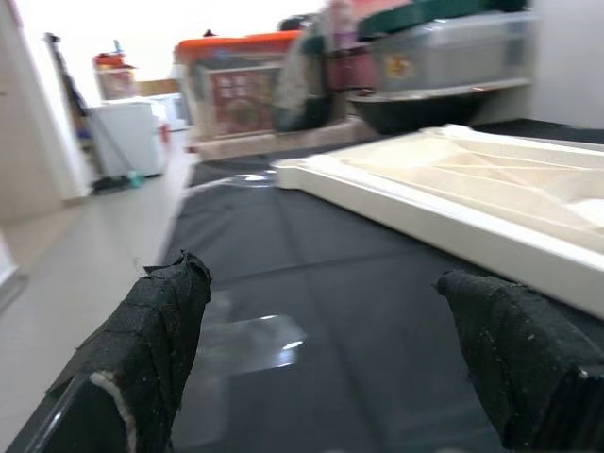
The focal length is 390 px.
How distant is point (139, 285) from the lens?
0.270 ft

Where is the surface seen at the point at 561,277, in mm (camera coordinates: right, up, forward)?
(181, -37, 269)

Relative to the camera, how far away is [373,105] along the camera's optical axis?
925 millimetres

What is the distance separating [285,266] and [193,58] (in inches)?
35.64

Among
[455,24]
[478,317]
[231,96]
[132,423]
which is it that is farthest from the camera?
[231,96]

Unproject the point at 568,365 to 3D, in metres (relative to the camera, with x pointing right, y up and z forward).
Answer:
(0.042, -0.022, 0.061)

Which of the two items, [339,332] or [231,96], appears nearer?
[339,332]

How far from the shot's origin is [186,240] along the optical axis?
447 millimetres

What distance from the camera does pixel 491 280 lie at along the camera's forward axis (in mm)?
88

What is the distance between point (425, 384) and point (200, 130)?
1.075 meters

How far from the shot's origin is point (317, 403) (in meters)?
0.213

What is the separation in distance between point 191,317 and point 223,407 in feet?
0.502

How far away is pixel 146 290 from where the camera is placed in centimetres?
8.0

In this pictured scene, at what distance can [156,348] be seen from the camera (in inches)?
2.77

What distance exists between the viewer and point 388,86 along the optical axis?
997mm

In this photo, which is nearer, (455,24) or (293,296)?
(293,296)

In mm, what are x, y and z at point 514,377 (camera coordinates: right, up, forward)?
(40, -29, 73)

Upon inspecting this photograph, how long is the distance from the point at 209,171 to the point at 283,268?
0.442 m

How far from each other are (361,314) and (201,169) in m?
0.574

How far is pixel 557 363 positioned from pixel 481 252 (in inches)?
10.87

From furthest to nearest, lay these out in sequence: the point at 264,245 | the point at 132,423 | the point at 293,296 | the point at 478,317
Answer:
the point at 264,245 → the point at 293,296 → the point at 478,317 → the point at 132,423

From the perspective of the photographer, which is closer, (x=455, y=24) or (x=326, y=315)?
(x=326, y=315)

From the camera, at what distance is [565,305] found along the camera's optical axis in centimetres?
27.0
